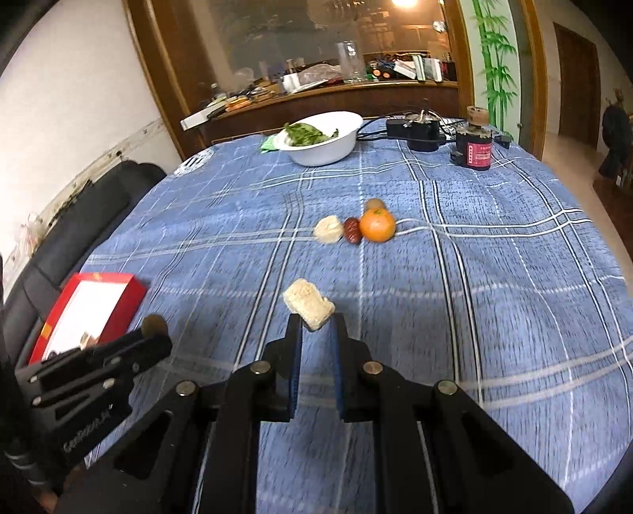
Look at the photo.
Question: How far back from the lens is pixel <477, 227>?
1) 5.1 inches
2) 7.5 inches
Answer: 2

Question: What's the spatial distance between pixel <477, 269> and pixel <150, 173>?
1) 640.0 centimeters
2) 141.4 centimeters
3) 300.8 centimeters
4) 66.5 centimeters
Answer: 2

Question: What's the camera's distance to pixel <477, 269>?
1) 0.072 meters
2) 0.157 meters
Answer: 2

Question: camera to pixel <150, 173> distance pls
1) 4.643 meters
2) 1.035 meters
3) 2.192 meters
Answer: 2

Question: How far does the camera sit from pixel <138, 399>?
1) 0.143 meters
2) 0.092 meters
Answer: 1

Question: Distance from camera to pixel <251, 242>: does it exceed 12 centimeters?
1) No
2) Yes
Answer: 2

